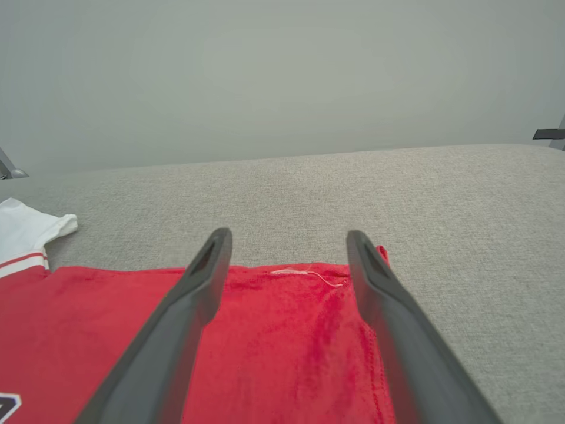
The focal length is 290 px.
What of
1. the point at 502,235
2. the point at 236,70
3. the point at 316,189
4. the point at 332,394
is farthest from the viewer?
the point at 236,70

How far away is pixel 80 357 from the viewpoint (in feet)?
0.53

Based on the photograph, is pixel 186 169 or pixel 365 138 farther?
pixel 365 138

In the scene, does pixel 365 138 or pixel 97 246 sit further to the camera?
pixel 365 138

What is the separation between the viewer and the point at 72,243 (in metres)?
0.25

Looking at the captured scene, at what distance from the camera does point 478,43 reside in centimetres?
38.2

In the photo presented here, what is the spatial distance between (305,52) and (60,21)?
360 mm

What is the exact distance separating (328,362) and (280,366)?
2.6 centimetres

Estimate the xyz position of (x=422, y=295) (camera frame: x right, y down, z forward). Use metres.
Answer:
(0.090, 0.054, 0.186)

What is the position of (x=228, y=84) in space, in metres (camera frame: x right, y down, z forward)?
(-0.082, -0.194, 0.436)

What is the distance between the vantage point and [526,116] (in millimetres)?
459

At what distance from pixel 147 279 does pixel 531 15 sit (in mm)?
538

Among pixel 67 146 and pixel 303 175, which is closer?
pixel 303 175

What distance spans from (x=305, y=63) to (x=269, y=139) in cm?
13.2

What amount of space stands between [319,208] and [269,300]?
0.339 ft

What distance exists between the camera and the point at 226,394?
0.483 feet

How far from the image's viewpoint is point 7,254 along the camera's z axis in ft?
0.75

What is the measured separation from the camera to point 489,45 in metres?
0.38

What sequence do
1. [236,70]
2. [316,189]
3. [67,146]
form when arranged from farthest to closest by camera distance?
[67,146]
[236,70]
[316,189]

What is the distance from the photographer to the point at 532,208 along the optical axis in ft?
0.81

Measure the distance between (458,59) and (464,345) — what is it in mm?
395

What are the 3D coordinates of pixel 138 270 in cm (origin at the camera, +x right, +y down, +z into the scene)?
(-11.1, 4.5, 22.1)

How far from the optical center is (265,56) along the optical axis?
15.98 inches
